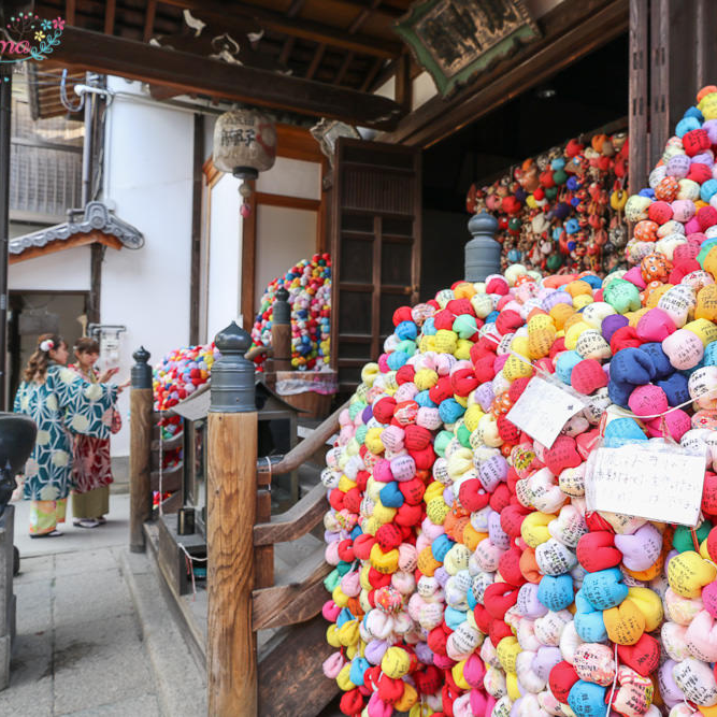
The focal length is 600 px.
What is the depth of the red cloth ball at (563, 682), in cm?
103.3
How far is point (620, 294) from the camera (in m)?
1.286
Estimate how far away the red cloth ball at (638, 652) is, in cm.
97.7
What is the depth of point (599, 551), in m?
1.019
